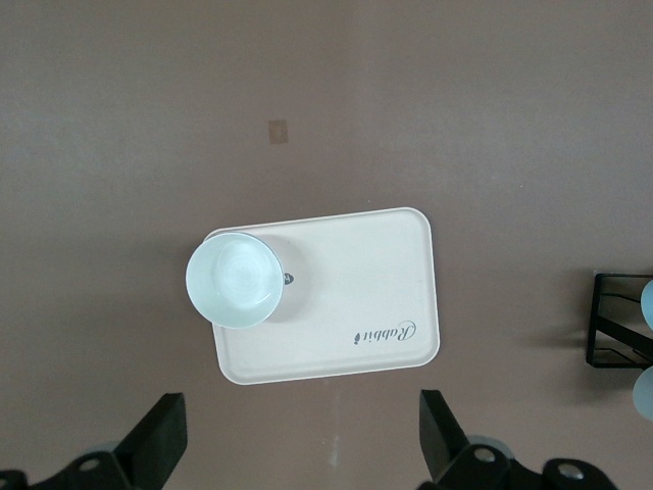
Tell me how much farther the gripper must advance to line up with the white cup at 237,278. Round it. about 36 centimeters
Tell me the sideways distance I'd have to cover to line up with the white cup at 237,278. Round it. 11 centimeters left
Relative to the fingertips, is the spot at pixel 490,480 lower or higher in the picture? lower
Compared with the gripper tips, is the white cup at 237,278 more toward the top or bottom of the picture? top
